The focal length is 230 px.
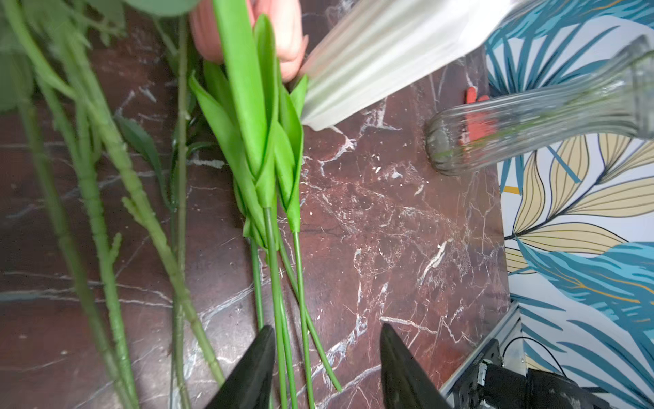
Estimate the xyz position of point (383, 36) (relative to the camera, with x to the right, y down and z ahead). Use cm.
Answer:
(3.4, -9.4, 13.7)

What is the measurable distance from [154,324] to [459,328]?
1.474 feet

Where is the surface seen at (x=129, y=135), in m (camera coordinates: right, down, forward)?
(-0.119, -0.039, 0.138)

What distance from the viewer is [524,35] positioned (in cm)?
60.8

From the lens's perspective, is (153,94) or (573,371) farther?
(573,371)

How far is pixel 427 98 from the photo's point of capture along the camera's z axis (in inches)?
15.47

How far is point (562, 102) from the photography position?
0.857 feet

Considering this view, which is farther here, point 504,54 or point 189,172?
point 504,54

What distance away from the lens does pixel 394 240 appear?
306mm

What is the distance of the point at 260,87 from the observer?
0.373 feet

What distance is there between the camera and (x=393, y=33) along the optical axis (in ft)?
0.435

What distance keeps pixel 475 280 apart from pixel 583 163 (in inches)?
15.05

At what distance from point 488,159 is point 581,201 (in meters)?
0.417

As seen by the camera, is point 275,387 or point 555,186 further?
point 555,186

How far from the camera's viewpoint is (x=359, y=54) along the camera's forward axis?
0.152 metres

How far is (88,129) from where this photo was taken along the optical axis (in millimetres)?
123

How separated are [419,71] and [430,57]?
0.040 feet
